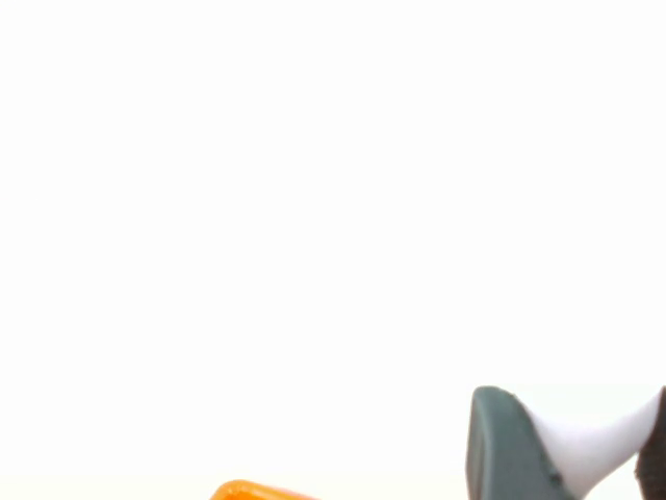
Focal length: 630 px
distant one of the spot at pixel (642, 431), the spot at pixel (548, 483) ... the spot at pixel (642, 431)
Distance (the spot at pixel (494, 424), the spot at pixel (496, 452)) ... 0.008 m
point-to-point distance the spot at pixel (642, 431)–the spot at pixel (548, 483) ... 0.041 m
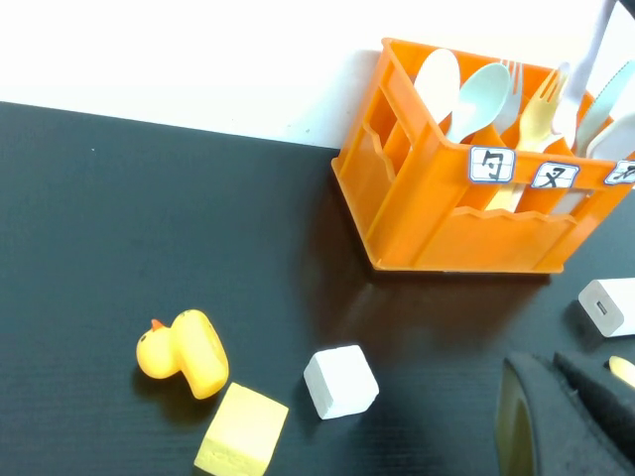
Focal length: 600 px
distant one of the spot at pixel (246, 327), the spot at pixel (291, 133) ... the spot at pixel (291, 133)
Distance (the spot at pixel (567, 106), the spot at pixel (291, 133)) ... 0.245 m
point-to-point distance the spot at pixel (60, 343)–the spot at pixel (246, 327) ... 0.118 m
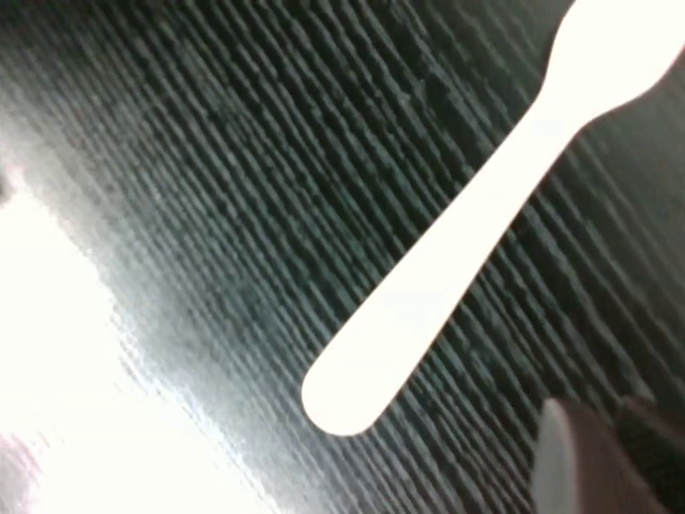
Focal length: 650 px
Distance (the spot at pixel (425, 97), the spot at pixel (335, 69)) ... 0.024 m
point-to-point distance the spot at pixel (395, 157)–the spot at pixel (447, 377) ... 0.060 m
